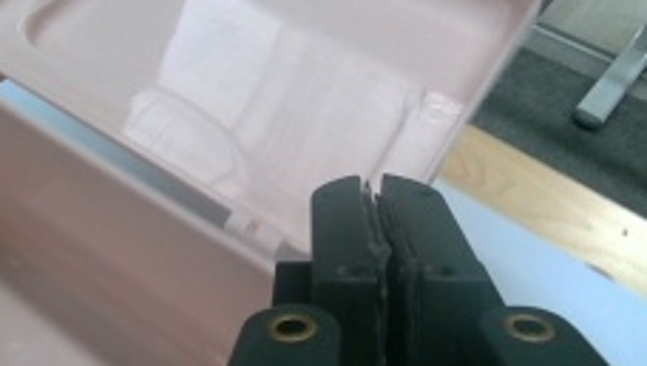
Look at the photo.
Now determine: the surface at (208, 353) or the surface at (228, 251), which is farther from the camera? The surface at (208, 353).
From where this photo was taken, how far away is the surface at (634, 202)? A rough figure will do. Approximately 126 cm.
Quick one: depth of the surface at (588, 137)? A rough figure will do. Approximately 137 cm.
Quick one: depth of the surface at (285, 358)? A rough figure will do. Approximately 6 cm.
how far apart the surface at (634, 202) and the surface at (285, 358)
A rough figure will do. Approximately 136 cm.
